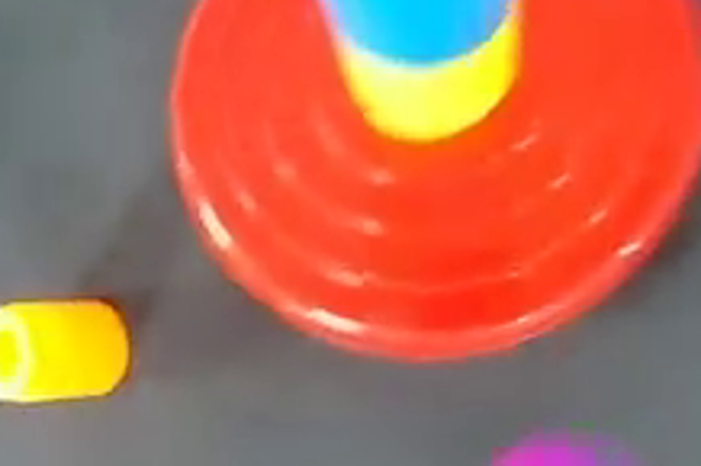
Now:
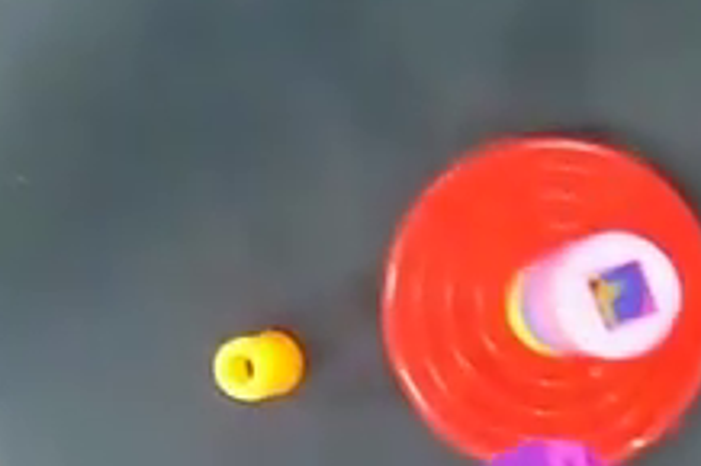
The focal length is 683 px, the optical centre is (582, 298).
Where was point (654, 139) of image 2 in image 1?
out of view
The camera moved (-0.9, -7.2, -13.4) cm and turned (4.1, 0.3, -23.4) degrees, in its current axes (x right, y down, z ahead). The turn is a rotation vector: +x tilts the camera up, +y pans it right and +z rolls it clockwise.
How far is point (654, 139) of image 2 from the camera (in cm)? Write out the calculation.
Same point in image 1: out of view, so can't triangulate
Estimated depth: about 36.0 cm
